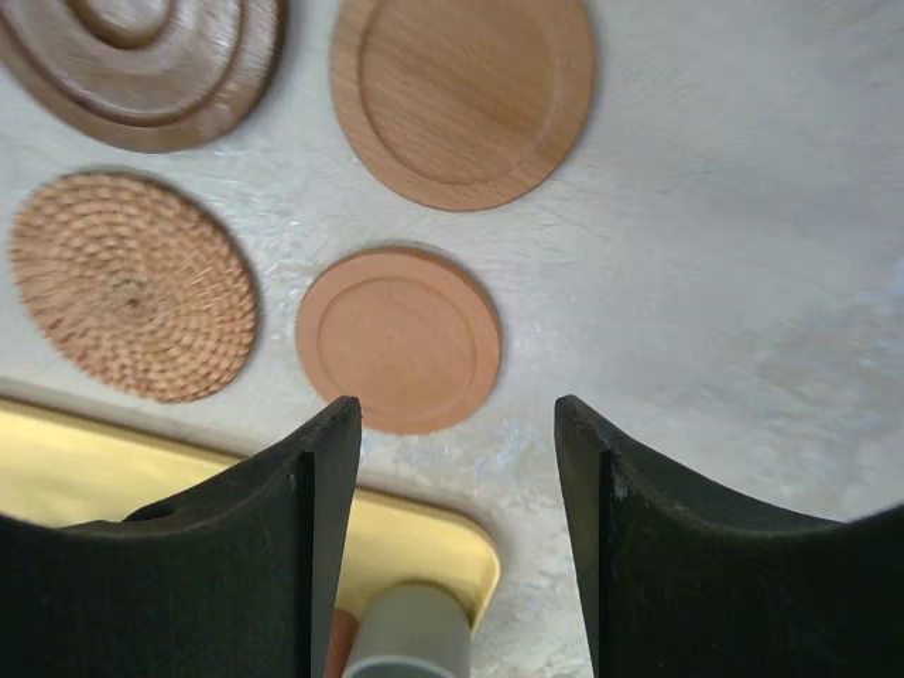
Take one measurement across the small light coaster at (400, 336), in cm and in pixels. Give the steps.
Real span: about 8.9 cm
Opposite edges: (312, 282), (489, 394)
Span in pixels = sqrt((489 - 312)^2 + (394 - 282)^2) = 209 px
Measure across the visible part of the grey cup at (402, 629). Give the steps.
Real span: about 6.2 cm
Opposite edges: (358, 629), (471, 629)
Span in pixels = 471 - 358 = 113 px
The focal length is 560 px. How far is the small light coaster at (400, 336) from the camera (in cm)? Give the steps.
Depth = focal length * real span / span in pixels = 560 * 8.9 / 209 = 23.8 cm
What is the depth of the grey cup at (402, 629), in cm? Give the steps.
Depth = focal length * real span / span in pixels = 560 * 6.2 / 113 = 30.7 cm
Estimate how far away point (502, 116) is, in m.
0.192
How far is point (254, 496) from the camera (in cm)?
8.1
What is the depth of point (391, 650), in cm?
27.1
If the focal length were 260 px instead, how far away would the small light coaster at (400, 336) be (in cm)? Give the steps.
Depth = focal length * real span / span in pixels = 260 * 8.9 / 209 = 11.1 cm
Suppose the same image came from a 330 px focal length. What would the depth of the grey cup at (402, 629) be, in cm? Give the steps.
Depth = focal length * real span / span in pixels = 330 * 6.2 / 113 = 18.1 cm
